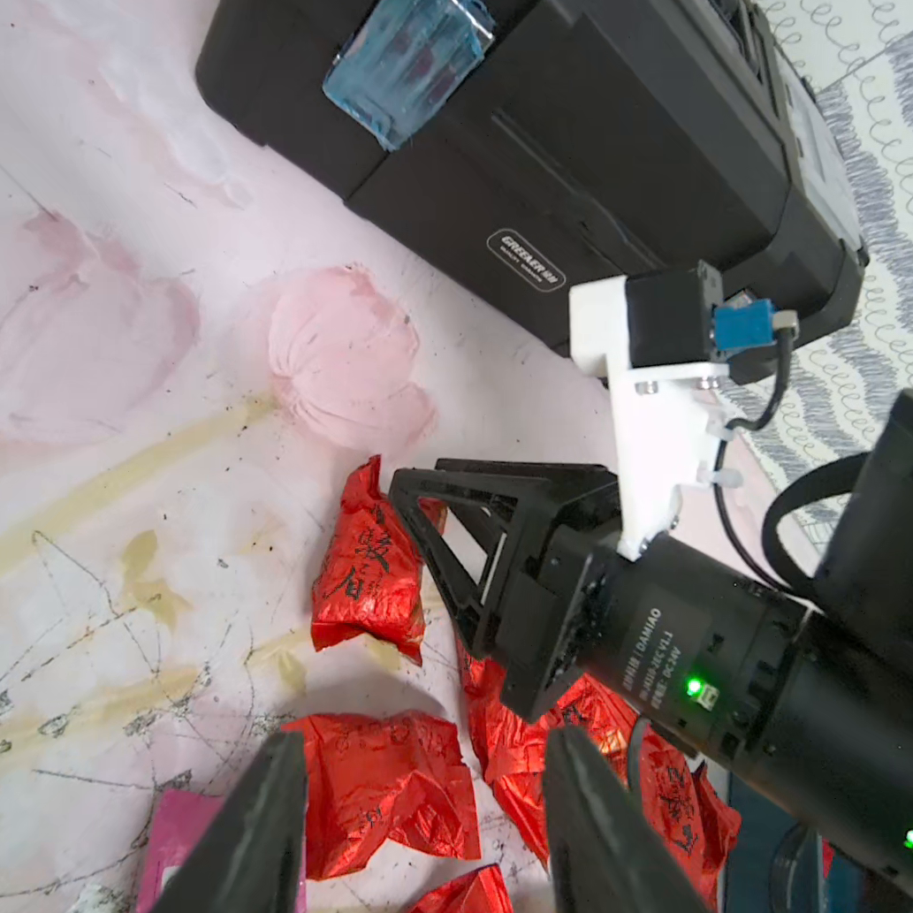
Depth of the red tea bag near (369, 577) from the viewer (centimeters)? Digits only.
=> 26.4
Horizontal alignment with the pink packet near (186, 812) requires moving which way, left or right?
=> left
how far ahead along the gripper direction is the red packet near (386, 768)
(in centimeters) Digits only.
=> 9.0
left or right of the jaws: the red packet near (386, 768)
=> left
The pink packet near (186, 812): still ahead of the fingertips after they advance 10 centimeters in the direction they face? Return a boolean.
=> false
The red tea bag near (369, 577), relative to the gripper: left side or right side?
=> left
